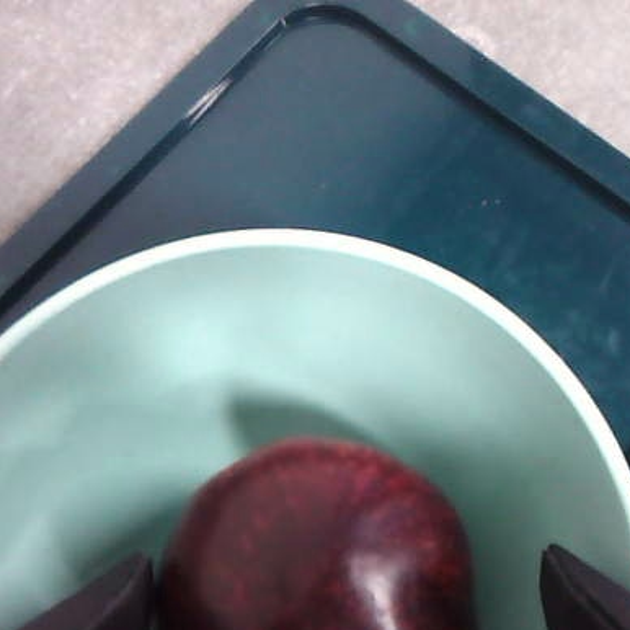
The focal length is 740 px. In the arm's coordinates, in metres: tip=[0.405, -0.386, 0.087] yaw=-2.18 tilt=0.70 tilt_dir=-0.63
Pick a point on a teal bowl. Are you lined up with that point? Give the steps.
Teal bowl: pixel (306, 325)
Where the gripper would land if lowered straight down: (356, 570)
Error right in the image ≈ -0.009 m
Error up in the image ≈ 0.050 m
Image right, in the arm's axes = (cos(yaw), sin(yaw)) = (cos(-2.18), sin(-2.18)) = (-0.572, -0.820)
Image up, in the arm's axes = (-sin(yaw), cos(yaw)) = (0.820, -0.572)
Move = error right × image right + error up × image up = -0.009 × (-0.572, -0.820) + 0.050 × (0.820, -0.572) = (0.046, -0.021) m
Goal = tip + move = (0.405, -0.386) + (0.046, -0.021) = (0.451, -0.407) m
Distance to move = √(0.046² + (-0.021)²) = 0.051 m
Lined up (within 0.02 m)? 0.051 ≥ 0.02, so no
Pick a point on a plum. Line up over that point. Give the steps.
Plum: pixel (312, 614)
Where the gripper would land if lowered straight down: (356, 570)
Error right in the image ≈ -0.006 m
Error up in the image ≈ -0.008 m
Image right, in the arm's axes = (cos(yaw), sin(yaw)) = (cos(-2.18), sin(-2.18)) = (-0.572, -0.820)
Image up, in the arm's axes = (-sin(yaw), cos(yaw)) = (0.820, -0.572)
Move = error right × image right + error up × image up = -0.006 × (-0.572, -0.820) + (-0.008) × (0.820, -0.572) = (-0.003, 0.009) m
Goal = tip + move = (0.405, -0.386) + (-0.003, 0.009) = (0.402, -0.377) m
Distance to move = √((-0.003)² + 0.009²) = 0.009 m
Lined up before moving (within 0.02 m)? 0.009 < 0.02, so yes
